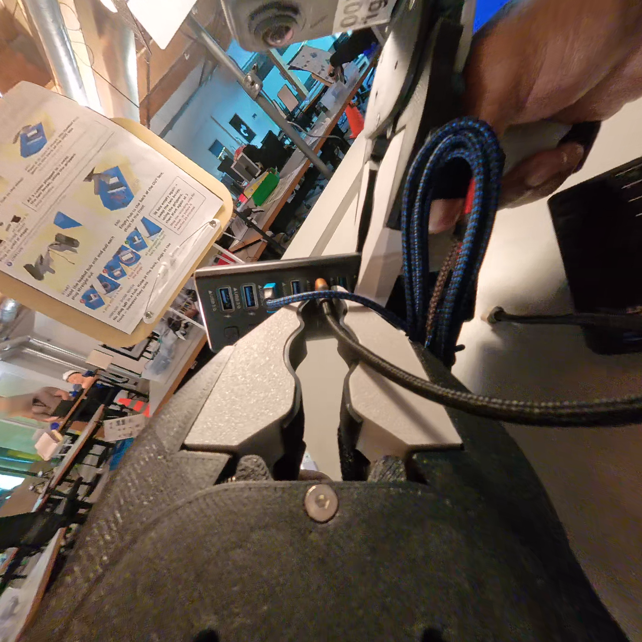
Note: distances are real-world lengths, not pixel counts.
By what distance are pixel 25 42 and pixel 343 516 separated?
5217 mm

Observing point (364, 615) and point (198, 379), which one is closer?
point (364, 615)

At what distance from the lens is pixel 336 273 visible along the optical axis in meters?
0.157

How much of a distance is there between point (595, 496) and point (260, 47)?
260mm

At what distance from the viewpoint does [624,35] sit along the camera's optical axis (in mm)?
98

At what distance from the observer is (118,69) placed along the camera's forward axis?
3201 mm

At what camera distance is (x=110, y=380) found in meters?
4.804

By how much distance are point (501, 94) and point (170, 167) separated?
1.647ft

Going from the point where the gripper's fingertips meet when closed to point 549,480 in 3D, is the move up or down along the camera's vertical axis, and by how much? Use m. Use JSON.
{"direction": "down", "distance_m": 0.091}

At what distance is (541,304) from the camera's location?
0.560ft

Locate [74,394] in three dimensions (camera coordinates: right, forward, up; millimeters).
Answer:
(-4007, 4377, -1187)

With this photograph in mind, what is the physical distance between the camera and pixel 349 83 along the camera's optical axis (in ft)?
6.682

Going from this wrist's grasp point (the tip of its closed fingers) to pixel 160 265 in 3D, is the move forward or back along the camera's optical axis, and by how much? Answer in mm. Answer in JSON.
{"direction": "forward", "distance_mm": 309}

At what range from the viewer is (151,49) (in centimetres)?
430.9

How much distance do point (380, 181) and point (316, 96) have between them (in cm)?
542.7

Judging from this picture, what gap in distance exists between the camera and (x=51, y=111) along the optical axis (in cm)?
43.9

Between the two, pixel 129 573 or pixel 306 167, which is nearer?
pixel 129 573

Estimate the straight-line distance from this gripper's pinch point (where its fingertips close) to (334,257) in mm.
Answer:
22

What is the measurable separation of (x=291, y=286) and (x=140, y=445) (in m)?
0.106

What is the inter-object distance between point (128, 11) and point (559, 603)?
2.319ft

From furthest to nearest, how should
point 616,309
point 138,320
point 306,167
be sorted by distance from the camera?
point 306,167 > point 138,320 > point 616,309

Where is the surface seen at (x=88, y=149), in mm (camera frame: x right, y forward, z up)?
(-368, 426, 271)

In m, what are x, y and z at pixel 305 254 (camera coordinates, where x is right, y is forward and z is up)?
(-0.030, 0.528, 0.130)

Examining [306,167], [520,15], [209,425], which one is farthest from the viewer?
[306,167]

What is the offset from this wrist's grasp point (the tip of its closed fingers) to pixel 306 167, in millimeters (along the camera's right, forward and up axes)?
(-100, 1656, 1014)

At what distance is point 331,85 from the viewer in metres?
2.158

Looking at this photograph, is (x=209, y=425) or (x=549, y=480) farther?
(x=549, y=480)
